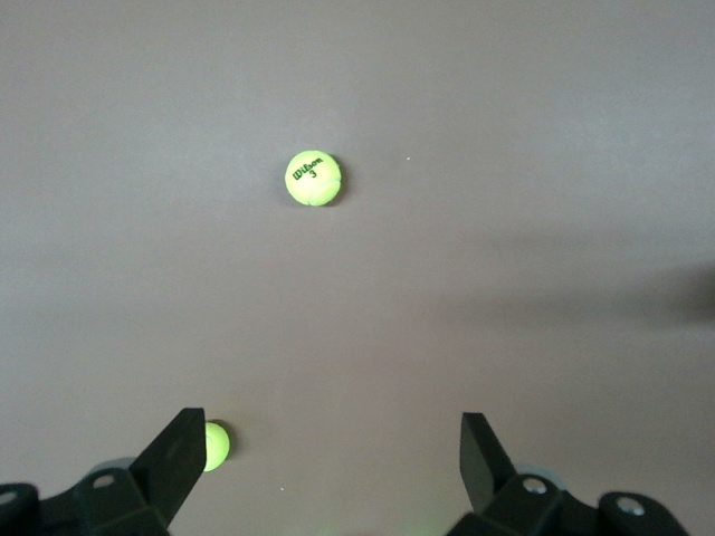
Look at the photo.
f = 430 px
[request] What would you say the width of the tennis ball at (314, 178) is, in centimetres? A rough figure will do.
[reply] 7 cm
